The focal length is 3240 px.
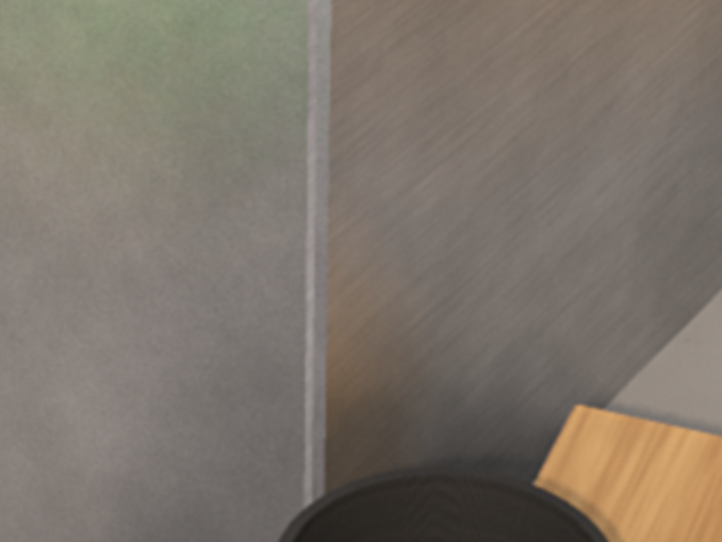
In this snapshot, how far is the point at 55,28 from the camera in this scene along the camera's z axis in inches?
28.65

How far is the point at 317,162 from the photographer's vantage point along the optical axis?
0.707 meters

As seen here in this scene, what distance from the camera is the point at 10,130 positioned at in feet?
2.467

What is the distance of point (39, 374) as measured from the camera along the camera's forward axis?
0.787 metres
